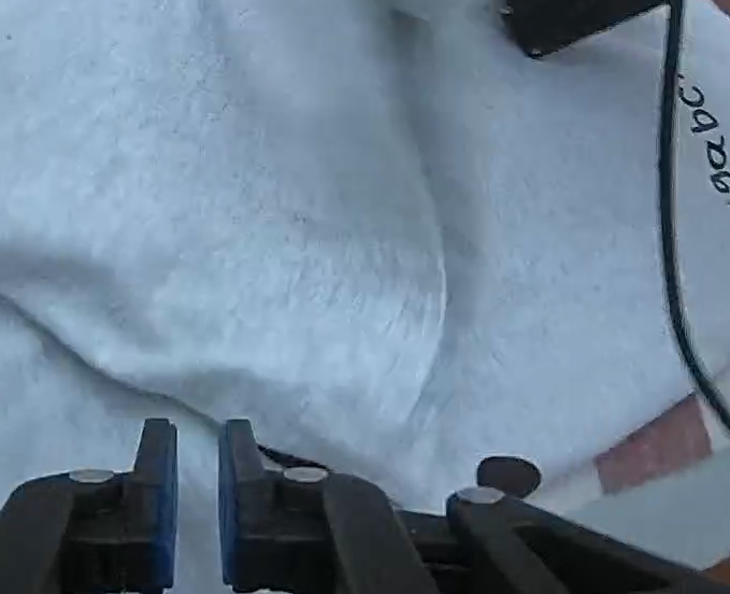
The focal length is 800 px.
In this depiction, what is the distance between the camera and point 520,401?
26.0 centimetres

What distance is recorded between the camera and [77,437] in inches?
7.06

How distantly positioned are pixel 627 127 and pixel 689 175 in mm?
46

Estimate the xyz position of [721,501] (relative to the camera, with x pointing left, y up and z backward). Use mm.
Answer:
(-146, -81, -294)

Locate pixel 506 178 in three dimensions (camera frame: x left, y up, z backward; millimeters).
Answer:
(-54, 43, -296)

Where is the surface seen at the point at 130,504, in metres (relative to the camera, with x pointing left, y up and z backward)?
(0.030, -0.028, -0.101)

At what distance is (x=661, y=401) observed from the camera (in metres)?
0.296

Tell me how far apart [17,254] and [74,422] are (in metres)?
0.043

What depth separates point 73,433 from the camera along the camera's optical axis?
0.180m

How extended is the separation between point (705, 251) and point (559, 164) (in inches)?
3.72

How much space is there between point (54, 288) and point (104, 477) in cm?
9.3

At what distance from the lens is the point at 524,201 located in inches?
11.68

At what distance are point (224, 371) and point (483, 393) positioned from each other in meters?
0.097

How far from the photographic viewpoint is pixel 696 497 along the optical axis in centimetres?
28.7

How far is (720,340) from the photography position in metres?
0.333

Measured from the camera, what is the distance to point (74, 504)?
0.093 metres

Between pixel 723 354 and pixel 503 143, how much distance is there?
137mm

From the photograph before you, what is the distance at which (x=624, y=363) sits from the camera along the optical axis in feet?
0.963
